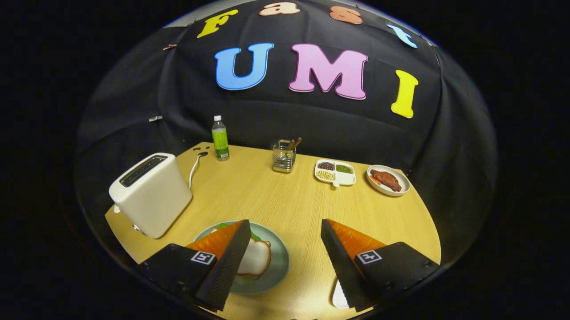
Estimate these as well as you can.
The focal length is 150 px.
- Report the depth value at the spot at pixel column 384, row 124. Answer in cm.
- about 57.6 centimeters
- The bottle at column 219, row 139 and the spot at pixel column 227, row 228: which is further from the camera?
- the bottle at column 219, row 139
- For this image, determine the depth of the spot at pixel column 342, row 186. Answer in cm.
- about 46.6 centimeters
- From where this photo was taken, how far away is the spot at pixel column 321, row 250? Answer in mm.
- about 256 millimeters
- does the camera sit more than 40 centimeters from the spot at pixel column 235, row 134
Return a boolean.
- true
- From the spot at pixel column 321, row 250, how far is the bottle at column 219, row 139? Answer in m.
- about 0.575 meters
